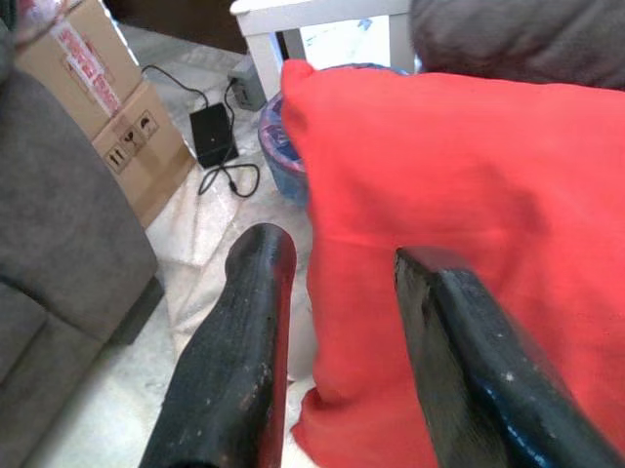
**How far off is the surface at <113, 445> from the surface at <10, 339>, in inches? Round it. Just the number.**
10

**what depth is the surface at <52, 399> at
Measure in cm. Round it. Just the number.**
59

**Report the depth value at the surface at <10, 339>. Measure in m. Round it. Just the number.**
0.49

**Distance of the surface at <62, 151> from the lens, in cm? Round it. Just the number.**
51

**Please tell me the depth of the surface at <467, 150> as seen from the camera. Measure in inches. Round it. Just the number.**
9

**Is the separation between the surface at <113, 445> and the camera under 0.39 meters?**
no

